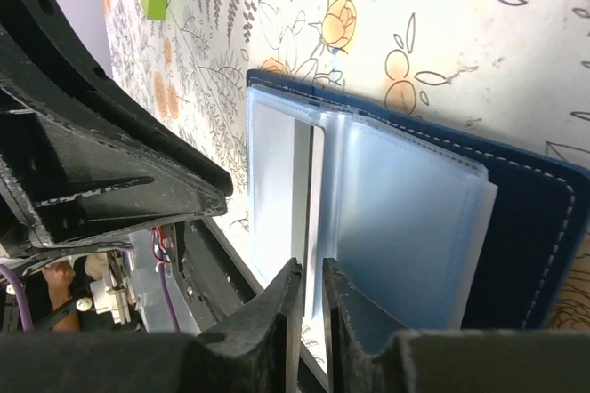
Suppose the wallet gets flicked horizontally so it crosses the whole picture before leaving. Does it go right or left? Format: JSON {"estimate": "left"}
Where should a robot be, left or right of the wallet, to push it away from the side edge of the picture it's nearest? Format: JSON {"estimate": "right"}
